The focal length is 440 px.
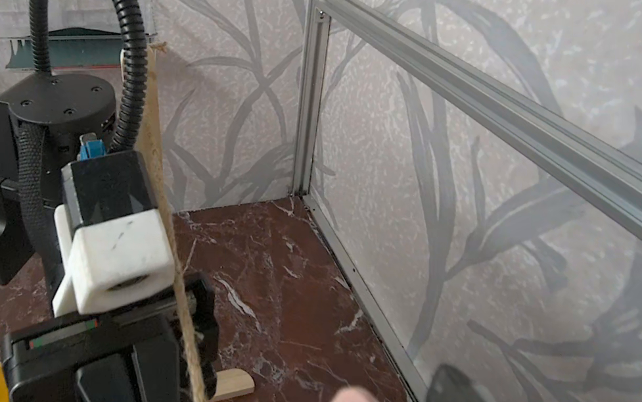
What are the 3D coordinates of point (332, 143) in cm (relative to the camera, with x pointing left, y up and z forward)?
(-1.4, 10.4, 87.4)

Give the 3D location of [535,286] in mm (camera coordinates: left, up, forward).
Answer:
(-199, -72, 527)

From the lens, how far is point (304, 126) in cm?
91.8

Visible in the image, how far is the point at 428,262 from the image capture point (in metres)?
0.67

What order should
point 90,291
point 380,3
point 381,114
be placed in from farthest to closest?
point 381,114
point 380,3
point 90,291

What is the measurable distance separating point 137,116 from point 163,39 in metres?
0.62

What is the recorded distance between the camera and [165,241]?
14.8cm

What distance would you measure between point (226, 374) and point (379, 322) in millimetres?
264

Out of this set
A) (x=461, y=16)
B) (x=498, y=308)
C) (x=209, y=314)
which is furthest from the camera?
(x=498, y=308)

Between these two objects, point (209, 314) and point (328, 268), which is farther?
point (328, 268)

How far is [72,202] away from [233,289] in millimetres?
626

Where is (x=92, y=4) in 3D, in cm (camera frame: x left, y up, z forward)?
(36.7, 29.6, 62.7)

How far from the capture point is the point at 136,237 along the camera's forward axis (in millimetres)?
144

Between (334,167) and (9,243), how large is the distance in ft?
2.24

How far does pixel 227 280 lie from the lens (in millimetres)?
760

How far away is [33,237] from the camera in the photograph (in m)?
0.22

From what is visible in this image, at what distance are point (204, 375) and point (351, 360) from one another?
1.595ft

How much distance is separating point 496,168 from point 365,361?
0.32 meters

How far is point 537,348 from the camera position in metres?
0.54

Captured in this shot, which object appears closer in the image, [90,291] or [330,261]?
[90,291]

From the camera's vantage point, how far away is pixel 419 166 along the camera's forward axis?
0.65 m

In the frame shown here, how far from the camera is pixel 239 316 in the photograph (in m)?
0.71

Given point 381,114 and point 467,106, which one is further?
point 381,114
